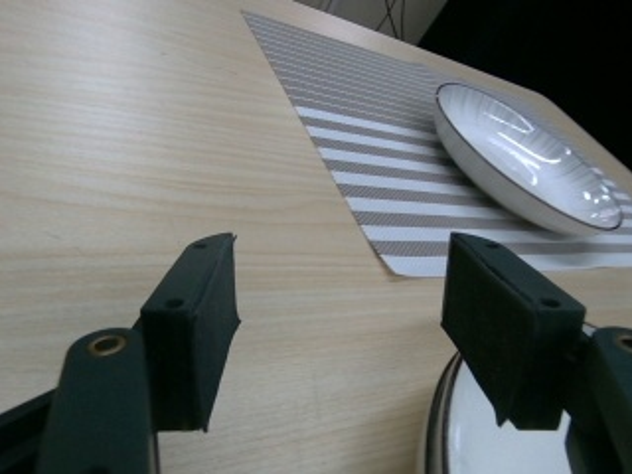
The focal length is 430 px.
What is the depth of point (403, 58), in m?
0.503
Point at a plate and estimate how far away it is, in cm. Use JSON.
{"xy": [530, 172], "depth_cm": 39.9}
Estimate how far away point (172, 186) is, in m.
0.197
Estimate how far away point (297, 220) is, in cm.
21.9
